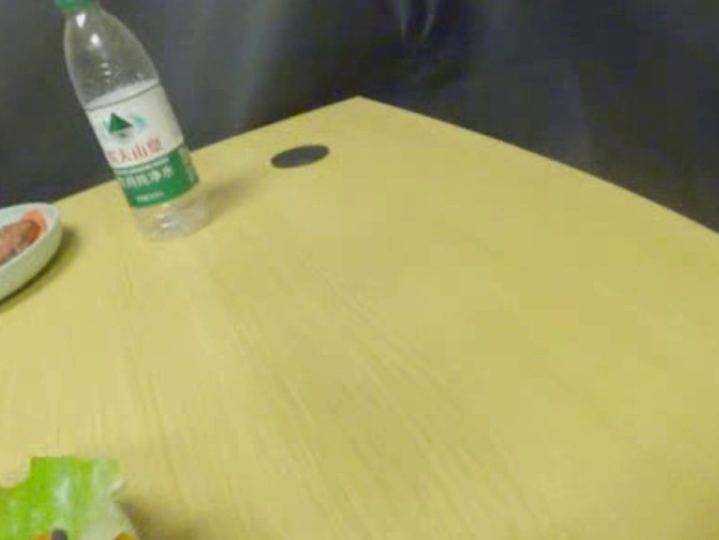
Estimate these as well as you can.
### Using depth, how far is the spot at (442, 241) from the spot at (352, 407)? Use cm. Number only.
16.3

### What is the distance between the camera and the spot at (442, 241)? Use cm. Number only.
38.5

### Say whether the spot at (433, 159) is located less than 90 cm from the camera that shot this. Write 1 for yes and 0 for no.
1

